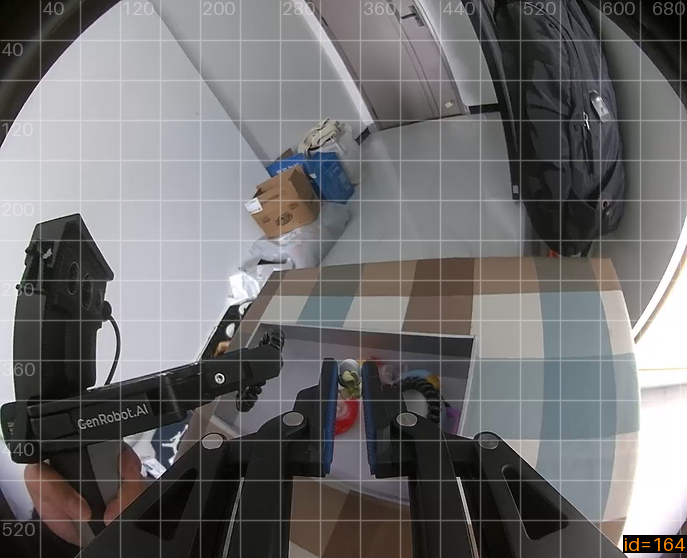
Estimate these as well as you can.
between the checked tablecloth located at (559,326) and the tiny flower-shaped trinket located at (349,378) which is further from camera checked tablecloth
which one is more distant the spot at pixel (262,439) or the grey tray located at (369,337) grey tray located at (369,337)
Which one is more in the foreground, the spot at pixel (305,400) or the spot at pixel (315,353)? spot at pixel (305,400)
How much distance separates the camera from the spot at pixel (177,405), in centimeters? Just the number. 7.6
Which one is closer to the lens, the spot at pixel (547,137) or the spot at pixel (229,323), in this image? spot at pixel (547,137)
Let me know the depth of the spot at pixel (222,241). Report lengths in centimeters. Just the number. 104.4
